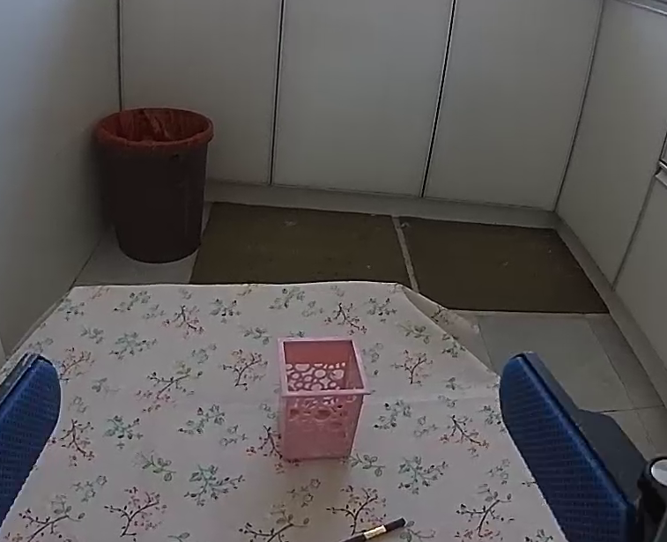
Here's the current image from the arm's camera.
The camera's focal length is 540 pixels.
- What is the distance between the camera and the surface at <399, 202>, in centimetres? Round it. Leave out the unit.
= 147
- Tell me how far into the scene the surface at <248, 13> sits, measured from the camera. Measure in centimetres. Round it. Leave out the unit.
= 115
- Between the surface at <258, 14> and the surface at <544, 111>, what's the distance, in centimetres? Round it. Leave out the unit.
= 77
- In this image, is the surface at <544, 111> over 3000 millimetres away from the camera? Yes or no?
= No
